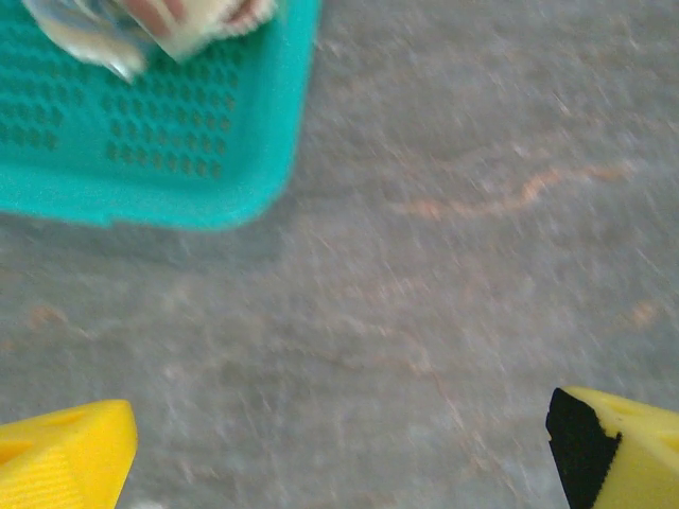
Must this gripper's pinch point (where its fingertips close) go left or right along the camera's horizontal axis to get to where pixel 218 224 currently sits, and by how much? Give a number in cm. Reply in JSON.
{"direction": "left", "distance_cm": 4.5}

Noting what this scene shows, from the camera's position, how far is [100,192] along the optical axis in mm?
151

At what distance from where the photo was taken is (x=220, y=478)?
23.9cm

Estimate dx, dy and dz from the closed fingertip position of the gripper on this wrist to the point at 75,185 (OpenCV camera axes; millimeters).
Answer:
(-96, -60, 58)

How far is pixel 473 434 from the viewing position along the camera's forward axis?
0.258 m

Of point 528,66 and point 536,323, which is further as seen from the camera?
point 528,66

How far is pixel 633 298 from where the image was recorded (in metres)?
0.281

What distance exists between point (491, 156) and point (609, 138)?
0.092 metres

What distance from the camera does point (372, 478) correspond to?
248 mm

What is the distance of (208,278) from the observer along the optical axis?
0.829 feet

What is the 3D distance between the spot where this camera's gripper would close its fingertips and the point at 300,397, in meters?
0.165

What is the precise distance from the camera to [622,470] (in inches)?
2.77

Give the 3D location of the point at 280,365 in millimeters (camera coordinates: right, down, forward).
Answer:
(-32, 66, 251)

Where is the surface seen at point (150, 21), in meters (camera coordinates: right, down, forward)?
(-0.093, -0.118, 0.208)

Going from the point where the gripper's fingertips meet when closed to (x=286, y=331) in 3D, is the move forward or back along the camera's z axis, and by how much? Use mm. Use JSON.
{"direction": "forward", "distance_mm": 160}

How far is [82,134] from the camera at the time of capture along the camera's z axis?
25.2cm

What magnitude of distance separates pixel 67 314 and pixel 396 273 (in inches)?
7.79

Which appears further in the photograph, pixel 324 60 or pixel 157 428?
pixel 324 60

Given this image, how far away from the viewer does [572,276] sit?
27.9cm

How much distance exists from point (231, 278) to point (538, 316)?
0.199m

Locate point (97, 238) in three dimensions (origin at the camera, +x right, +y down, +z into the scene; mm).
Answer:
(-142, -10, 249)

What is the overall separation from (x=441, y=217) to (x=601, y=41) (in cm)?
18.6

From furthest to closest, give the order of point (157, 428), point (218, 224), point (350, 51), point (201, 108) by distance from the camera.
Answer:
point (350, 51), point (201, 108), point (157, 428), point (218, 224)

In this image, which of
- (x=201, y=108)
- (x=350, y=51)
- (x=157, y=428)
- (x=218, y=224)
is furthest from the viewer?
(x=350, y=51)

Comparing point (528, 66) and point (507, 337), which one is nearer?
point (507, 337)

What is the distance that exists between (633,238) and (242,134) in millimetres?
275

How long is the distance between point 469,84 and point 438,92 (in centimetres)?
2.4
